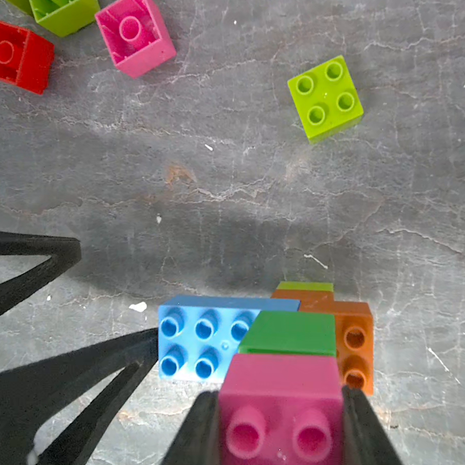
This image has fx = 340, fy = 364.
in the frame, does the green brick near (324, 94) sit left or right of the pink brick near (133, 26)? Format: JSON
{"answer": "right"}
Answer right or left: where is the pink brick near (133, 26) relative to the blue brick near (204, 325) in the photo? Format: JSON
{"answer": "left"}
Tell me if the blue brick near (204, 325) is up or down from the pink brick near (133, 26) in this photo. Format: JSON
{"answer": "down"}
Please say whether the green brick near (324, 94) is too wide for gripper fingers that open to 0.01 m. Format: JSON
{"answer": true}
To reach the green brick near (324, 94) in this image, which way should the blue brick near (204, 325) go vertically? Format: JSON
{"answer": "up"}
